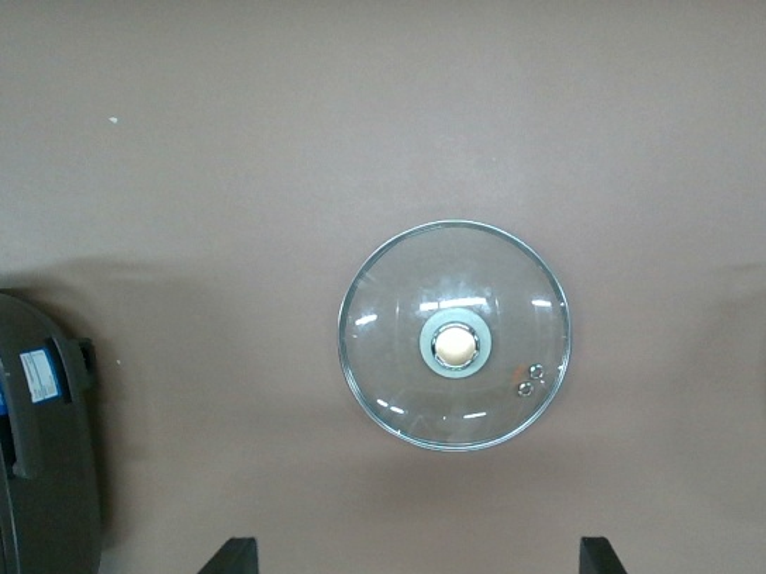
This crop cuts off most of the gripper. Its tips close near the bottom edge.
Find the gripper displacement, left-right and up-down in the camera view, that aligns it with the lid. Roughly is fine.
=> Correction is 1 centimetre to the right and 6 centimetres up.
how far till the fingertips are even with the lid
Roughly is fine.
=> 38 centimetres ahead.
